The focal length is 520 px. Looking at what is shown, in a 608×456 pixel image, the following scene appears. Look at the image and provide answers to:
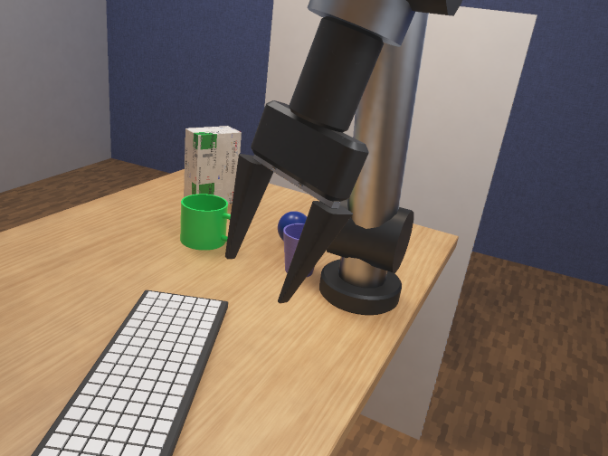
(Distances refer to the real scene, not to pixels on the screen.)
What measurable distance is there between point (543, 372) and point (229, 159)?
184.8 cm

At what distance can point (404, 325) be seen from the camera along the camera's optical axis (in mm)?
814

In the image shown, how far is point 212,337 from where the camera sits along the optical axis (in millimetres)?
703

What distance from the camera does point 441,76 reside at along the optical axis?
1426 mm

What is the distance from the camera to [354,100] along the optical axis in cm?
40.9

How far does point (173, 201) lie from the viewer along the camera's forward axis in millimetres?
1164

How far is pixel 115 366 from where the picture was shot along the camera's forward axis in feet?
2.039

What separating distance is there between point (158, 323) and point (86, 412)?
173 millimetres

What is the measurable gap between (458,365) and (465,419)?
0.333 meters

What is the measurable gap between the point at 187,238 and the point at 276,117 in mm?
565

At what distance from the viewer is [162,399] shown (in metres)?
0.582

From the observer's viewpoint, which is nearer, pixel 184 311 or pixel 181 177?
pixel 184 311

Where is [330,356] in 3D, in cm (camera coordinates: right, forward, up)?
(3.7, 72.0, -17.7)

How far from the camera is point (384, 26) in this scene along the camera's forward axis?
37.6 centimetres

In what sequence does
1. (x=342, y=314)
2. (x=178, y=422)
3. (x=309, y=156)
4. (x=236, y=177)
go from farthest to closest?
(x=342, y=314)
(x=178, y=422)
(x=236, y=177)
(x=309, y=156)

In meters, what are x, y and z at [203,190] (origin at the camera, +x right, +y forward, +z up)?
(-0.220, 1.128, 0.082)

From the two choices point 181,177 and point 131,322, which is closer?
point 131,322
